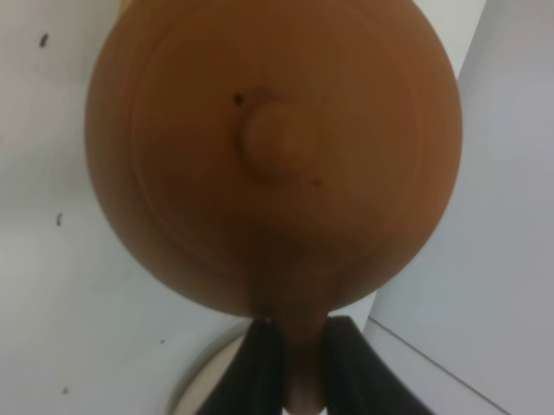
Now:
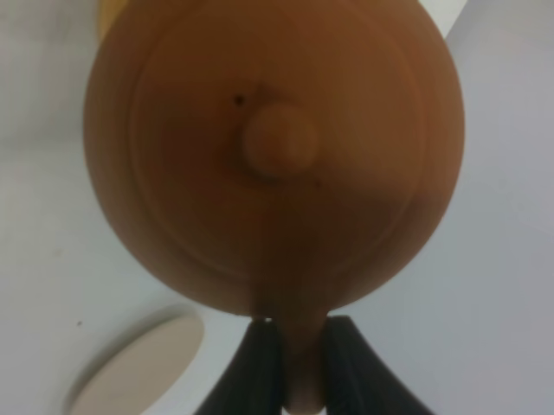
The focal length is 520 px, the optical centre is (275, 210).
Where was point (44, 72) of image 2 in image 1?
[82, 113]
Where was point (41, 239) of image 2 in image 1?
[110, 265]
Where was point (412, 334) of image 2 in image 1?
[510, 323]
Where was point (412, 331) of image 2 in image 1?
[509, 320]
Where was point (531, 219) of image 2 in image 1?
out of view
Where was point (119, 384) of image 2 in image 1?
hidden
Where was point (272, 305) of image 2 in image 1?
moved
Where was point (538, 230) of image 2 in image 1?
out of view
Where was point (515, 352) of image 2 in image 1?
out of view
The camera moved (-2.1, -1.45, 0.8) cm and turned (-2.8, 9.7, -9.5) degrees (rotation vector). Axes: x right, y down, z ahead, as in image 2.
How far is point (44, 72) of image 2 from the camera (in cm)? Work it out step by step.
In image 1: (82, 113)
Lens distortion: small
Corrected for the turn = (82, 113) rotated by (2.8, -9.7, 9.5) degrees = (-5, 36)
Parallax in x = -5 - 44 = -49 px
Pixels from centre = -5 - 275 = -280 px
Depth = (focal length * move right - pixels from centre * move ahead) / parallax = (520 * (-2.1) - (-280) * 0.8) / (-49) = (-1092 - (-224)) / (-49) = -868 / (-49) = 17.7 cm
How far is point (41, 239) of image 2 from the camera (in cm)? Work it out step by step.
In image 1: (110, 265)
Lens distortion: small
Corrected for the turn = (110, 265) rotated by (2.8, -9.7, 9.5) degrees = (2, 205)
Parallax in x = 2 - 41 = -39 px
Pixels from centre = 2 - 275 = -273 px
Depth = (focal length * move right - pixels from centre * move ahead) / parallax = (520 * (-2.1) - (-273) * 0.8) / (-39) = (-1092 - (-218.4)) / (-39) = -873.6 / (-39) = 22.4 cm
